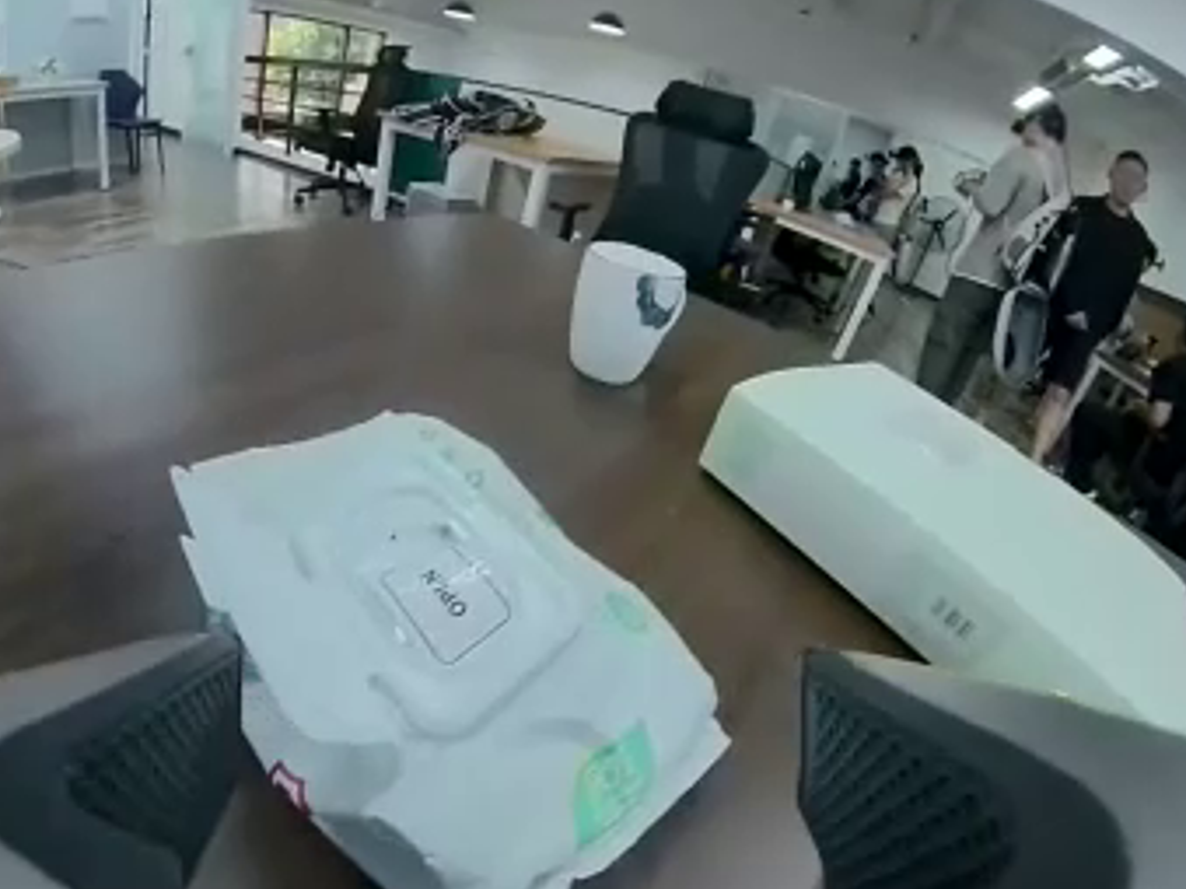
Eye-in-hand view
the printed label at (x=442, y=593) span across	2.8 cm
